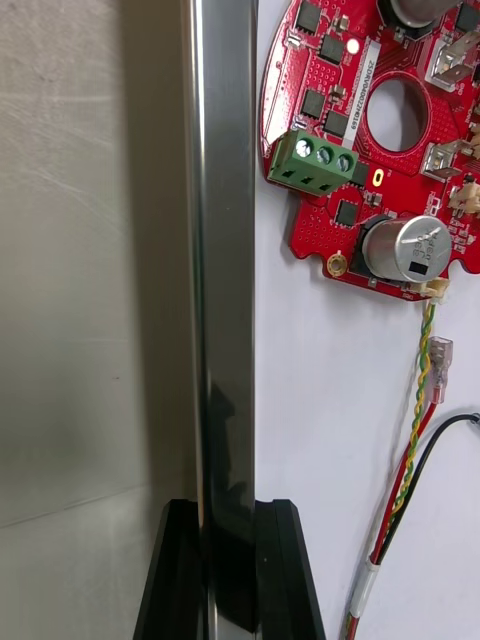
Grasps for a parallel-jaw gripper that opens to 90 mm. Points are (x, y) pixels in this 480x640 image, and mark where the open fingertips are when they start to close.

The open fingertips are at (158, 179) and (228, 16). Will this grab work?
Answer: No

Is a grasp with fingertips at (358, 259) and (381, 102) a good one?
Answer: No

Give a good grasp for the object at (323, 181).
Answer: [[288, 230], [320, 101]]

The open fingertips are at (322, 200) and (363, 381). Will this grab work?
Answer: No

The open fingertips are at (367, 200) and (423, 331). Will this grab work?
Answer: Yes

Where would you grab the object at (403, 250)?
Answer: [[377, 173], [416, 344]]

